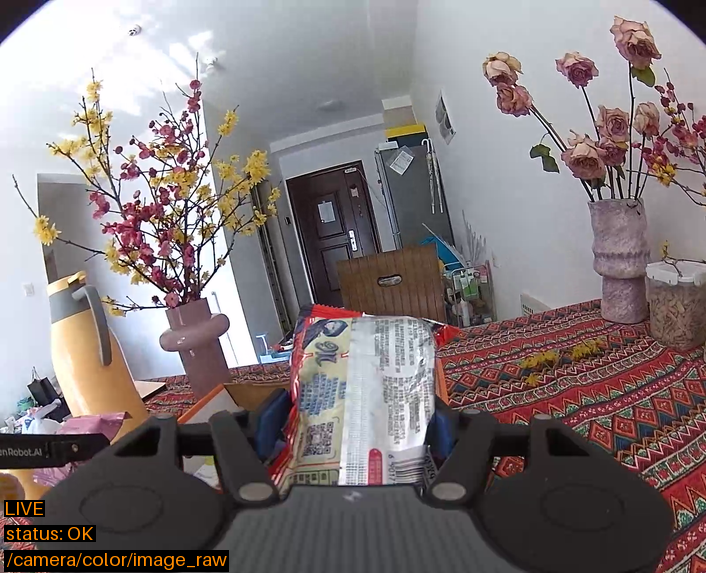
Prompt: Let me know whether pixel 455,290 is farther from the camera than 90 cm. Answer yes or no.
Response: yes

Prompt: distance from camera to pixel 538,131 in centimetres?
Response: roughly 86.6 cm

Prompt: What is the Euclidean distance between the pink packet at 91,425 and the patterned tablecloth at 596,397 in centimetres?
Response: roughly 51.3 cm

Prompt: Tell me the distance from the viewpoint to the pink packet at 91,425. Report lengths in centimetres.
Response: roughly 17.5 cm

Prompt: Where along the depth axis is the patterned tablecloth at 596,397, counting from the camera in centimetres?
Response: roughly 31.6 cm

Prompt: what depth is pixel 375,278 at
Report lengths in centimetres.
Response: roughly 124.5 cm

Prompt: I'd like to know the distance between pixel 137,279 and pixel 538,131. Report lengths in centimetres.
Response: roughly 123.6 cm

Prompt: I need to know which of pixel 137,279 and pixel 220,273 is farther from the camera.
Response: pixel 220,273

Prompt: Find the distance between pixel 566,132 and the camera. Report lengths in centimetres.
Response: roughly 69.3 cm

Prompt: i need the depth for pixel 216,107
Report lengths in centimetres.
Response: roughly 263.4 cm

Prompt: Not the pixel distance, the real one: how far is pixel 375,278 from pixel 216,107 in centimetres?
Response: roughly 285.2 cm

